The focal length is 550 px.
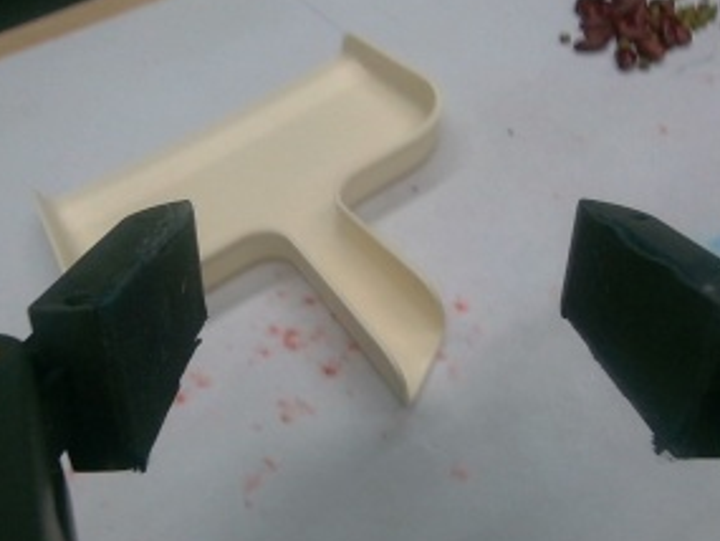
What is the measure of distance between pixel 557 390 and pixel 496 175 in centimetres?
9.2

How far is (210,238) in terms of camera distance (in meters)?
0.226

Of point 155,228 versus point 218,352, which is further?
point 218,352

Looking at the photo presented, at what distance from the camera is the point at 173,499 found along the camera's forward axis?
0.537 feet

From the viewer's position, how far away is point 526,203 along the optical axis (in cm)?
20.9

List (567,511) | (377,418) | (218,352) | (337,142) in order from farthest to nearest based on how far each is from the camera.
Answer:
1. (337,142)
2. (218,352)
3. (377,418)
4. (567,511)

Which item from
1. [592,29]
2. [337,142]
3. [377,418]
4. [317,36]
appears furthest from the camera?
[317,36]

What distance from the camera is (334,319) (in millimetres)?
192

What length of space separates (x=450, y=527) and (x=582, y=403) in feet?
0.173

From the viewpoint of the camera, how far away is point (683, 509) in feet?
0.461

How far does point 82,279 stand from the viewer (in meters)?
0.079

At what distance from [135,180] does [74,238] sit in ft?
0.125

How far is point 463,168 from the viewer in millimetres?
225

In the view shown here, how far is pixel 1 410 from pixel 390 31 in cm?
28.2

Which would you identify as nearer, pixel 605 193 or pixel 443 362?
pixel 443 362

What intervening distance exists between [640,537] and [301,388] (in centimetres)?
10.3

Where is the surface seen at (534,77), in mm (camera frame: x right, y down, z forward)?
(80, -89, 253)

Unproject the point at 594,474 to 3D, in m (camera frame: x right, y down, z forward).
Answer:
(0.064, 0.055, 0.149)

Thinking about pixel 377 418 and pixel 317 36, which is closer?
pixel 377 418

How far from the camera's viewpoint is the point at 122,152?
0.270 metres

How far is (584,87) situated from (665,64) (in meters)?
0.038

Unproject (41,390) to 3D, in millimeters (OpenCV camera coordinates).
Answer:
(-41, 15, 69)

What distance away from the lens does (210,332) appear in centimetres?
19.8
